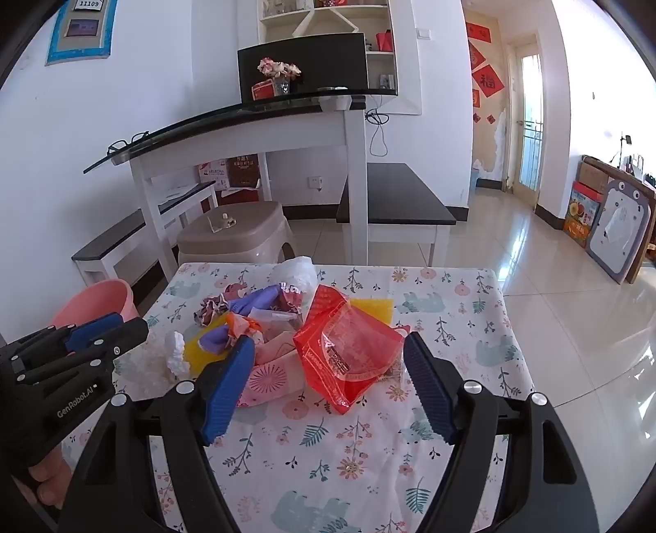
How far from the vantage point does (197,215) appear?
1.67 metres

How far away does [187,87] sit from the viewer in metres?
1.26

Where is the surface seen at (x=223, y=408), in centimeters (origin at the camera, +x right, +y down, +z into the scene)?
(-3.6, 4.7, 7.2)

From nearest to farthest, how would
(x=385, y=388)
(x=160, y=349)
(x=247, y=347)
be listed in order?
1. (x=247, y=347)
2. (x=385, y=388)
3. (x=160, y=349)

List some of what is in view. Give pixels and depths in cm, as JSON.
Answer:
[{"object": "red plastic bag", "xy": [349, 349], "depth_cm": 20.7}]

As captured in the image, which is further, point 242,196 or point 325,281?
point 242,196

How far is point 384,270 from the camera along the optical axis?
14.00 inches

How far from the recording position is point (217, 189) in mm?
1614

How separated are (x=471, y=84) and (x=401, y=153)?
76.4cm

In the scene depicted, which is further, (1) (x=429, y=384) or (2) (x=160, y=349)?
(2) (x=160, y=349)

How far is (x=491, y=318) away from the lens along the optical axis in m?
0.26

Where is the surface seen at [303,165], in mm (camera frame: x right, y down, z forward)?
(-178, -729, 1652)

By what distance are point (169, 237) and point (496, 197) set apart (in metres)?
3.12

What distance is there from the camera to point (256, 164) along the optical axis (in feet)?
4.93

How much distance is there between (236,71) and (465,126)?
1.63 m

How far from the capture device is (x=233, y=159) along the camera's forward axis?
151.3 cm

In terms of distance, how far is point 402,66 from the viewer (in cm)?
116.5

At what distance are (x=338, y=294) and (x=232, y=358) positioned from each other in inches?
4.45
